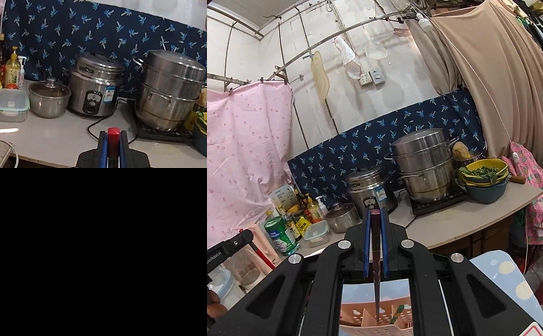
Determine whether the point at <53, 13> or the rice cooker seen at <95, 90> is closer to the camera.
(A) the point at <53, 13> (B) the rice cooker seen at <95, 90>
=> B
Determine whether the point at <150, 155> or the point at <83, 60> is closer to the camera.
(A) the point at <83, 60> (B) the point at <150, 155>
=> B
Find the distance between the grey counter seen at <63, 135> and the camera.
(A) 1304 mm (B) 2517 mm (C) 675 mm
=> C
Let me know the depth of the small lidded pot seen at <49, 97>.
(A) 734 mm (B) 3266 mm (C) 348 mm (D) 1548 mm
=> A
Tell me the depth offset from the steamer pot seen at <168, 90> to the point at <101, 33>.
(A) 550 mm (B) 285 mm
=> B
